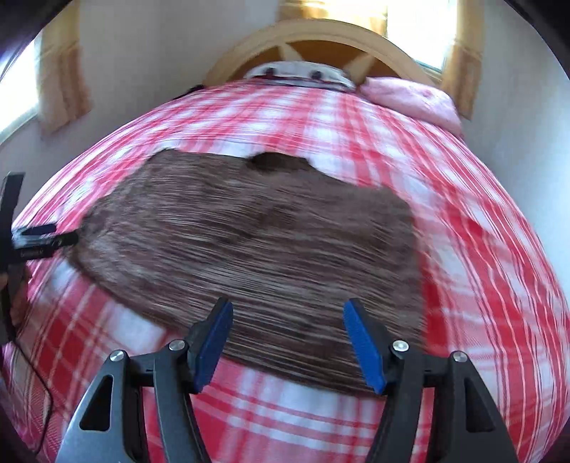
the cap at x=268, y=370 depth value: not visible
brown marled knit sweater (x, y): x=267, y=232
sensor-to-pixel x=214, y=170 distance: 11.0 inches
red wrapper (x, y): no red wrapper in this image
